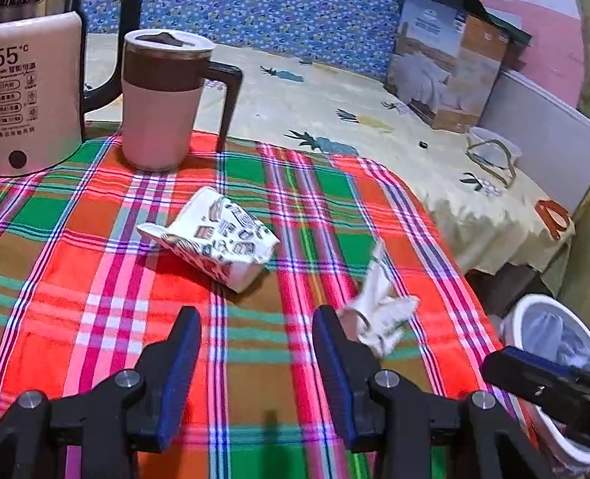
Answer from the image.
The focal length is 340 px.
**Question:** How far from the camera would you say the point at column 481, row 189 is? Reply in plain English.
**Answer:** 0.759 metres.

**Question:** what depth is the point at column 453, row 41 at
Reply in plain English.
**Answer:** It's roughly 0.985 metres from the lens.

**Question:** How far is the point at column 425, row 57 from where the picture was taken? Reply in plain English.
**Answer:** Roughly 1.145 metres.

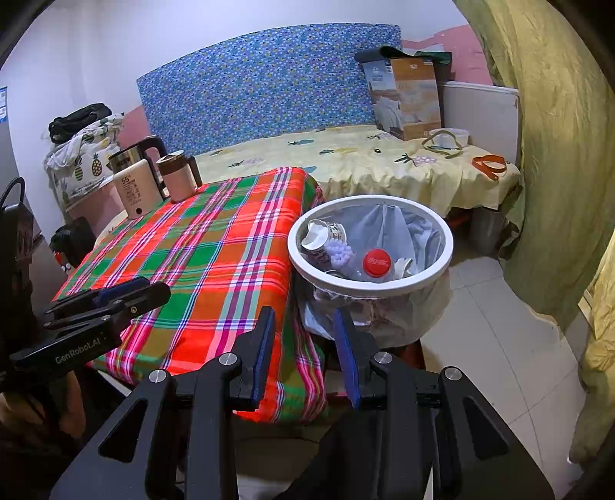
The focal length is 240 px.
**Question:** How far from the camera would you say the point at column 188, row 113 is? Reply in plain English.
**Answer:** 1.333 metres.

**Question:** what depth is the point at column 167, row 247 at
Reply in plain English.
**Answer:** It's roughly 0.393 metres from the lens.

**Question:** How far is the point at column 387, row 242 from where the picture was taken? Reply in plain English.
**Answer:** Roughly 0.419 metres.

